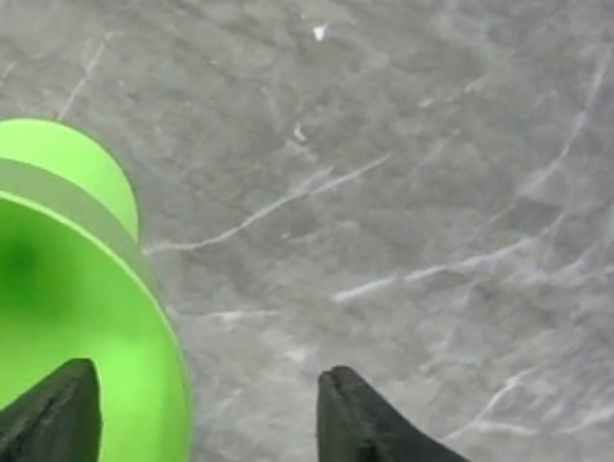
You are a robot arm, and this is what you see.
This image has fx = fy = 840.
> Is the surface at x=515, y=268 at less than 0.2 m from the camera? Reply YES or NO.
NO
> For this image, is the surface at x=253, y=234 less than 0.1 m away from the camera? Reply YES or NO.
NO
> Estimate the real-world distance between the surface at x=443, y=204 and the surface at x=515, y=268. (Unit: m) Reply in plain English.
Measured in 3D, the distance from the surface at x=443, y=204 to the surface at x=515, y=268 is 0.04 m.
